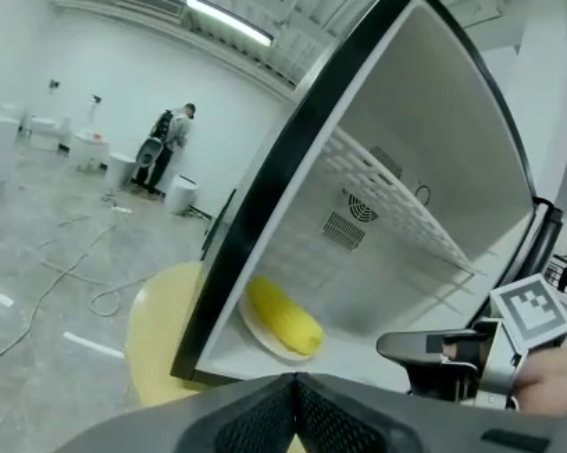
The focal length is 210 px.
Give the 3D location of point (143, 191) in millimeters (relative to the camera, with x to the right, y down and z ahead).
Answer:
(-2219, -643, 3097)

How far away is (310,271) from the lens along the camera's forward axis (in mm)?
408

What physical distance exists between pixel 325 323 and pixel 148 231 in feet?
7.261

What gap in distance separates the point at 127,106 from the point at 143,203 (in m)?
1.674

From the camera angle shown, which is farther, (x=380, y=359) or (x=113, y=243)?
(x=113, y=243)

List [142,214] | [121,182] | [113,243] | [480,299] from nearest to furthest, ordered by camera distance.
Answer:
[480,299] → [113,243] → [142,214] → [121,182]

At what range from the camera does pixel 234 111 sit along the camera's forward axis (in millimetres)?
3128

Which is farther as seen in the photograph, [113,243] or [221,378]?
[113,243]

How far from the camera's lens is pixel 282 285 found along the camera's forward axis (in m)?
0.399

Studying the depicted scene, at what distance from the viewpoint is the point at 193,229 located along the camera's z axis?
8.991 feet

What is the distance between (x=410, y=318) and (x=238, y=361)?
1.148 ft

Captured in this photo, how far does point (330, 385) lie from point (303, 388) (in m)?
0.016

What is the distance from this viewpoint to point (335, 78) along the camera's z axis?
0.139m

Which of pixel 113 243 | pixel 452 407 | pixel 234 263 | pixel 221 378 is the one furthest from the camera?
pixel 113 243

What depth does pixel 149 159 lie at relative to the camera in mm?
2980

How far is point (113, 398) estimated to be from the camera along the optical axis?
515 mm

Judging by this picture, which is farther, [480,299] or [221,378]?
[480,299]

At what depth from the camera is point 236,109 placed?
3.131m

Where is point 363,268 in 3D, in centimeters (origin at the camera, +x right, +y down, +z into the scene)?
(17.4, 8.8, 43.2)

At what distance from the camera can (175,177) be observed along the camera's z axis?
9.892 feet

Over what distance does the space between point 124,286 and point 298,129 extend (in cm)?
150.3

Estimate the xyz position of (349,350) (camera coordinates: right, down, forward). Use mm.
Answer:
(124, 227, 334)

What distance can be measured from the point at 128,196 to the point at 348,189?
3189 mm
